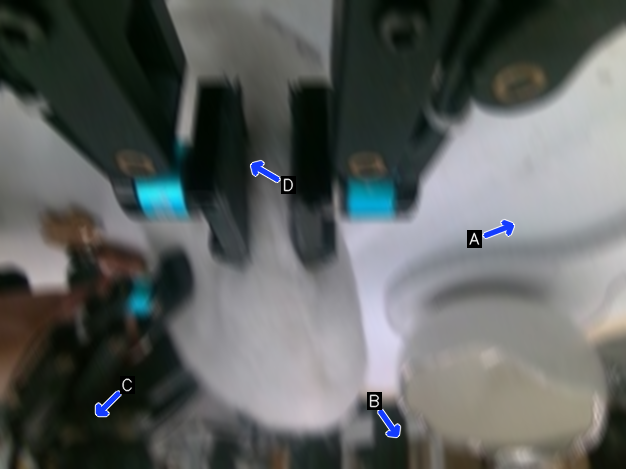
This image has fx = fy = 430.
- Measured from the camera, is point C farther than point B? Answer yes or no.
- no
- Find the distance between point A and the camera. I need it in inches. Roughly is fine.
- 11 inches
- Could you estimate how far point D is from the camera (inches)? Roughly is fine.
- 4 inches
